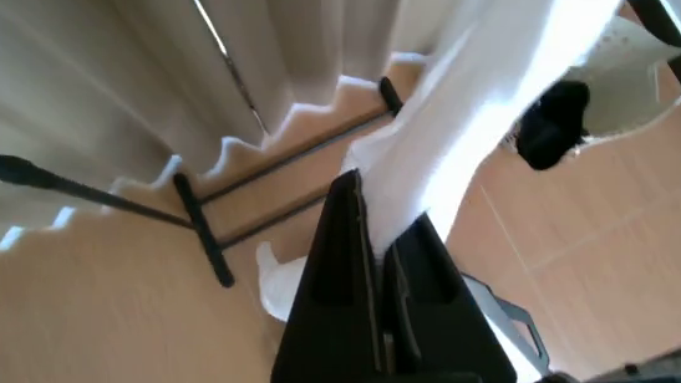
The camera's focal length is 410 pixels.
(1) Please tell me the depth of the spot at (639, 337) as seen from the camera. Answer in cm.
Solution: It's about 126 centimetres away.
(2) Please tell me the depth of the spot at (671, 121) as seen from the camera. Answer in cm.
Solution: It's about 139 centimetres away.
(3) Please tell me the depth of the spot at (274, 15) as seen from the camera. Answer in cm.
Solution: It's about 83 centimetres away.
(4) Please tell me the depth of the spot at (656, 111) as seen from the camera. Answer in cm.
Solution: It's about 106 centimetres away.
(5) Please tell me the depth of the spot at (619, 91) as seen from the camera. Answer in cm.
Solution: It's about 119 centimetres away.
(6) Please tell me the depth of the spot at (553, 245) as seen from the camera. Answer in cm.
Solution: It's about 131 centimetres away.
